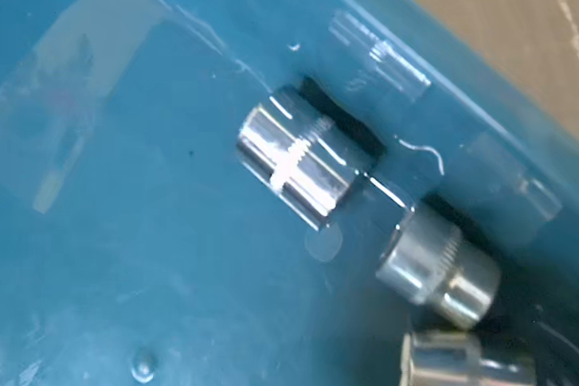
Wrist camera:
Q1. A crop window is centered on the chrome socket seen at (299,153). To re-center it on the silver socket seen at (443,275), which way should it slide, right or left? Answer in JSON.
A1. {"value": "right"}

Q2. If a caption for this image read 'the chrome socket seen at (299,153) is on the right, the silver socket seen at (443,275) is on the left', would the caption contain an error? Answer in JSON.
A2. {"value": "yes"}

